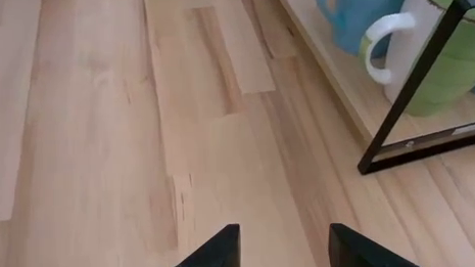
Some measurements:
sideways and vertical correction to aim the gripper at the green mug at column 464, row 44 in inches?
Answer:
Approximately 5.4 inches to the right and 2.5 inches up.
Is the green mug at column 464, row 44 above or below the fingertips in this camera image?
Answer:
The green mug at column 464, row 44 appears above the fingertips in the camera image.
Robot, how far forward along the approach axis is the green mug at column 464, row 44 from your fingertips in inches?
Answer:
Estimated 6.1 inches.
